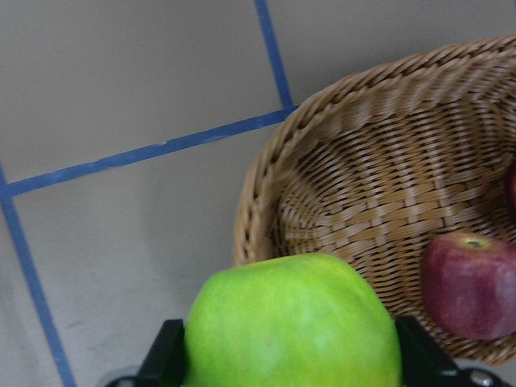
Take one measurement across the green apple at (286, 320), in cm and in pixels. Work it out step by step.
True size ≈ 8.1 cm
Edges: (187, 320), (393, 320)
Size in the image = 393 - 187 = 206 px
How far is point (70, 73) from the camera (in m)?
0.291
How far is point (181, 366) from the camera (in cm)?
14.2
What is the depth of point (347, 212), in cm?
32.7
